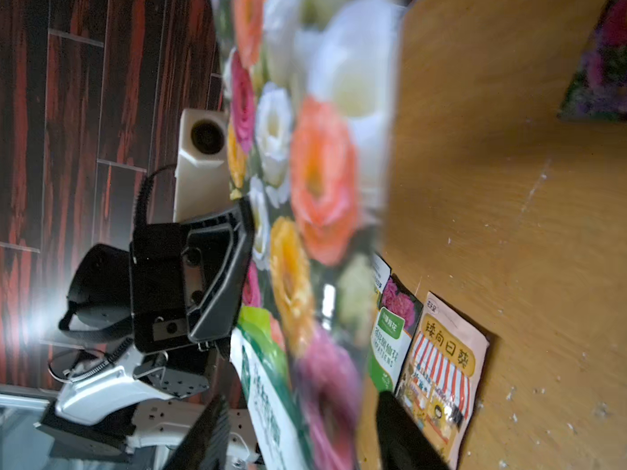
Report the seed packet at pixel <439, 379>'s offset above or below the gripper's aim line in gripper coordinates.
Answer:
Down by 6.6 inches.
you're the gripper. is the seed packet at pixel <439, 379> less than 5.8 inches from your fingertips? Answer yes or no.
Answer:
No.
